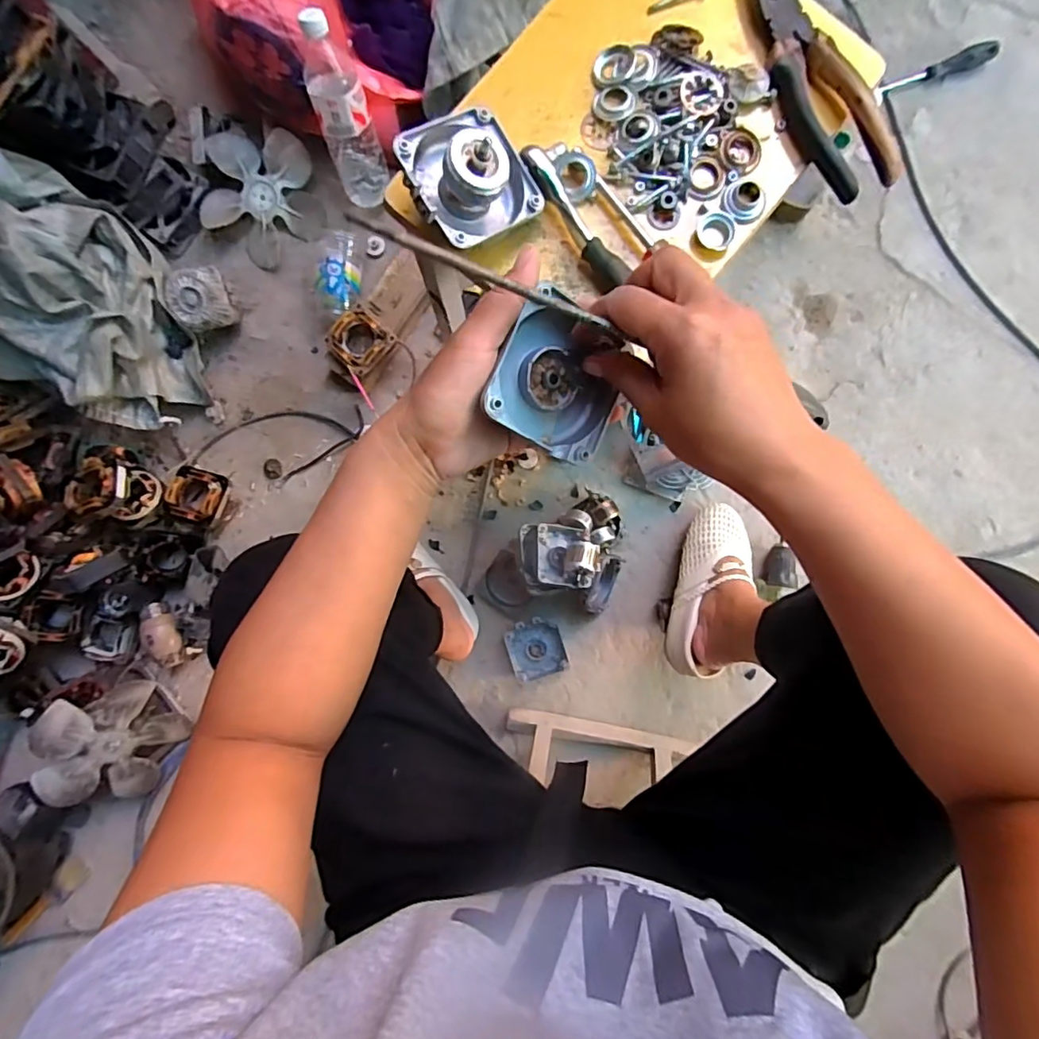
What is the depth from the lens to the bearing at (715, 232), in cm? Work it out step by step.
Edges: (719, 212), (719, 253)
Physical size across the view ≈ 3.1 cm
Size in pixels = 253 − 212 = 41 px
Focal length ≈ 550 px
Distance from the camera = focal length × physical size / size in pixels = 550 × 3.1 / 41 = 41.6 cm
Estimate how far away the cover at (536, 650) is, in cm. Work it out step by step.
Edges: (524, 621), (542, 678)
Physical size across the view ≈ 9.2 cm
Size in pixels = √((542 − 524)² + (678 − 621)²) = 60 px
Distance from the camera = focal length × physical size / size in pixels = 550 × 9.2 / 60 = 84.3 cm
